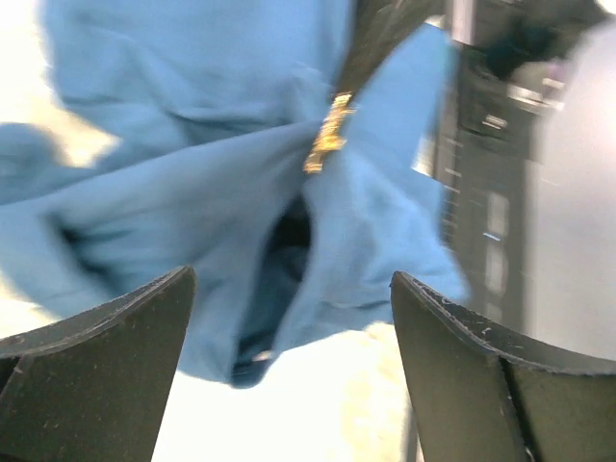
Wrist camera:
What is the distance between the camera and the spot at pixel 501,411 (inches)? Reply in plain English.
The range from the camera to the spot at pixel 501,411 is 2.5 inches.
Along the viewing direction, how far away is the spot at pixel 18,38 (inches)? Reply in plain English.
The spot at pixel 18,38 lies at roughly 13.4 inches from the camera.
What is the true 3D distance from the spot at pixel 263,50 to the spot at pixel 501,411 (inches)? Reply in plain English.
The 3D distance between the spot at pixel 263,50 and the spot at pixel 501,411 comes to 16.1 inches.
